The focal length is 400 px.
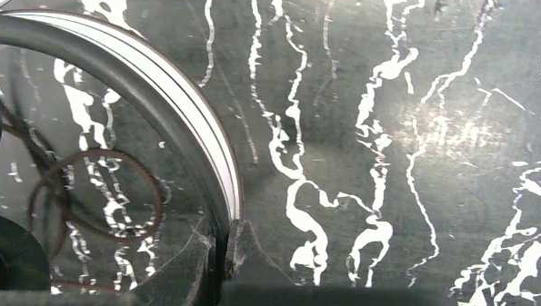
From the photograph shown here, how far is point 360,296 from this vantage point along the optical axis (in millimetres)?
33

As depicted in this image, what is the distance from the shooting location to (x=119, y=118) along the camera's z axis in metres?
0.25

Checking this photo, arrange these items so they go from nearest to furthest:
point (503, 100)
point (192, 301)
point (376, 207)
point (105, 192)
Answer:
point (192, 301) → point (503, 100) → point (376, 207) → point (105, 192)

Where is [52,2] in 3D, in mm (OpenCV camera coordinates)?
(-133, -92, 237)

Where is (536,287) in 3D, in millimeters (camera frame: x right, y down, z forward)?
(160, 81, 239)

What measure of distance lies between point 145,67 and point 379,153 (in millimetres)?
152

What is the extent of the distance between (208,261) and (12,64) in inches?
9.40

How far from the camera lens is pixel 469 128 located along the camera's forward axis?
0.22 m

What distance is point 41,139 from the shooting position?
27.0cm

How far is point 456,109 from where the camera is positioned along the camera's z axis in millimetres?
216

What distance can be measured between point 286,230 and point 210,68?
0.11m

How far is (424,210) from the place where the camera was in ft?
0.78

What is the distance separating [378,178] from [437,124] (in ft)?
0.14

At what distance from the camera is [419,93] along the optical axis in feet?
0.71

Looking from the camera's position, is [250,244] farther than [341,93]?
No

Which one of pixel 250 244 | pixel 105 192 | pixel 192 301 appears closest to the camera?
pixel 192 301

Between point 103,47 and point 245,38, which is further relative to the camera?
point 245,38

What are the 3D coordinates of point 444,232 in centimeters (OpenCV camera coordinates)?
(10.4, 4.8, 24.0)

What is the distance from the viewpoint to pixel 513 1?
19.7 cm

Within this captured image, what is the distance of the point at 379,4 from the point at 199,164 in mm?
142

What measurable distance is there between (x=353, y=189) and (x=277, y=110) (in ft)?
0.22

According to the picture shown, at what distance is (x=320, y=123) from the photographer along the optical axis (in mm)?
232

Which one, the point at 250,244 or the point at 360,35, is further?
the point at 360,35
